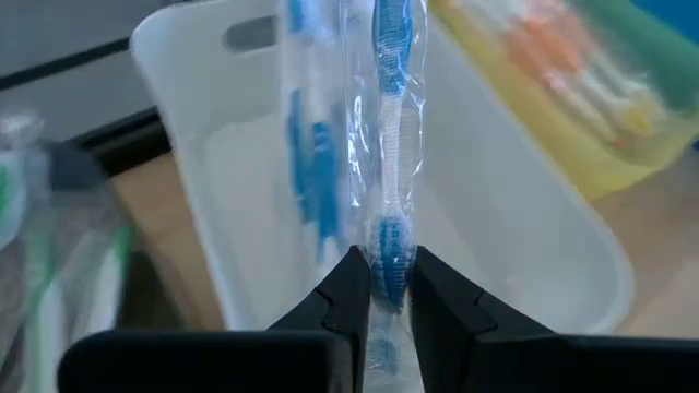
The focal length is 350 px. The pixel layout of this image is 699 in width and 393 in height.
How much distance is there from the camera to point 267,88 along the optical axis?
22.0 centimetres

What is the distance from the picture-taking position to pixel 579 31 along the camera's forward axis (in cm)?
24.1

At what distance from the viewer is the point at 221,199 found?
0.204 meters

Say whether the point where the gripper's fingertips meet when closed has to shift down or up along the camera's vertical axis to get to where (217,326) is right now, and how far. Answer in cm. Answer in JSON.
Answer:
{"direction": "down", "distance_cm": 4.4}

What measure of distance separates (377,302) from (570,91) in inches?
8.22

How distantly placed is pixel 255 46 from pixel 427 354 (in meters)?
0.176

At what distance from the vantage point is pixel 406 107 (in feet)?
0.362

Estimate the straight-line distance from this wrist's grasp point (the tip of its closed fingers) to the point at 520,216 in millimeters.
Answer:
96

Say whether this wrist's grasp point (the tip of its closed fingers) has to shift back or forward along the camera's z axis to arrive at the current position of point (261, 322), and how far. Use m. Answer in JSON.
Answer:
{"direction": "forward", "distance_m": 0.067}

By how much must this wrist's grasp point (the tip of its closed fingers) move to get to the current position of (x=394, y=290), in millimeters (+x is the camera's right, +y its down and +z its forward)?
(2, 6, -11)

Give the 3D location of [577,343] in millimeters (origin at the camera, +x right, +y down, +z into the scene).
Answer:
(23, 14, 35)

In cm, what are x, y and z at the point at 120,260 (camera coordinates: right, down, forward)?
(-8.8, 2.3, 13.3)

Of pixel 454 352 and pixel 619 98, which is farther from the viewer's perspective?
pixel 619 98

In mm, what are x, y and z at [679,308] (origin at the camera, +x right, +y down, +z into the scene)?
(193, 64, 206)

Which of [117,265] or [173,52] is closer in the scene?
[117,265]

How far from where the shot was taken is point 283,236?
19.8 cm

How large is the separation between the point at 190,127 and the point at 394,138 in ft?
0.490

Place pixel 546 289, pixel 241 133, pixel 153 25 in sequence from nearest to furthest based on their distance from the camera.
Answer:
pixel 153 25 < pixel 546 289 < pixel 241 133

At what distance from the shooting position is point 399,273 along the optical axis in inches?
3.84

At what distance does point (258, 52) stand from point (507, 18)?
147 millimetres

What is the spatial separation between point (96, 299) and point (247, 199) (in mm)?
93

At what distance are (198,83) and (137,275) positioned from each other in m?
0.105

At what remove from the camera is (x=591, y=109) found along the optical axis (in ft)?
0.758

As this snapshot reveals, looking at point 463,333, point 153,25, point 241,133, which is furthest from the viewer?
point 241,133

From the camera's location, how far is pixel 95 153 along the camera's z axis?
0.192 meters

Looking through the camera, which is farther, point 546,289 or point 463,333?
point 546,289

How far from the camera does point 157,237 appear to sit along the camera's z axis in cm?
19.1
